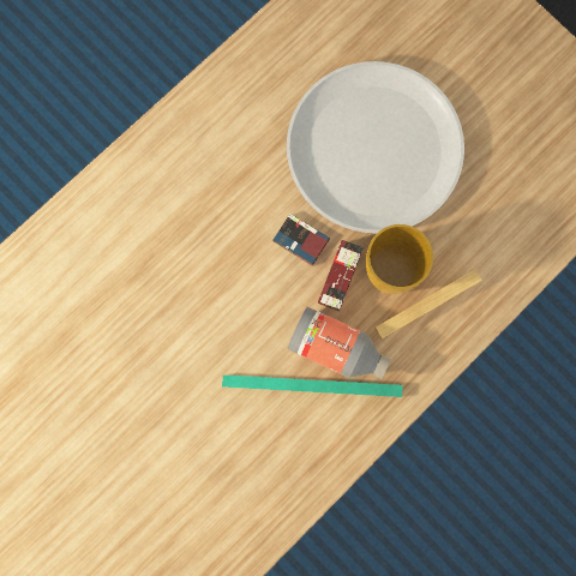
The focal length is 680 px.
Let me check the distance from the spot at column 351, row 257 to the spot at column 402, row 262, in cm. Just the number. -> 8.0
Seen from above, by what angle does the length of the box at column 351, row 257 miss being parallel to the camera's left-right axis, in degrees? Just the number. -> 69
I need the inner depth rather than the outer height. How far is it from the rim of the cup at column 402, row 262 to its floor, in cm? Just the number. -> 9.5
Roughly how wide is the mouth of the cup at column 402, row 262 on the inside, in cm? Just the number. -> 7.8
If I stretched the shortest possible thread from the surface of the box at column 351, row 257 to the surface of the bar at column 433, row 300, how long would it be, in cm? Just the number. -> 5.5
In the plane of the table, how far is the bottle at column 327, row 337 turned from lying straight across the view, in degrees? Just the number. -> 25
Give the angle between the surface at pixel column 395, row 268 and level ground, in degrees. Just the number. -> 0
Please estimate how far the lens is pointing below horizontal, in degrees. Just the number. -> 82
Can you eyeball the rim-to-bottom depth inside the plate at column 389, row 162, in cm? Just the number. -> 2.0
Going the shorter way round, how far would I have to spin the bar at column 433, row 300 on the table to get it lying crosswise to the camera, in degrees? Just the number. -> 30
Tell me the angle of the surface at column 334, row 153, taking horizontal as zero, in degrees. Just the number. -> 0
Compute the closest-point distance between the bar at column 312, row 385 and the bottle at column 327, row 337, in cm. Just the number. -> 1.0
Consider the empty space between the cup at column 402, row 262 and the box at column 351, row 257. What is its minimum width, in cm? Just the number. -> 1.0
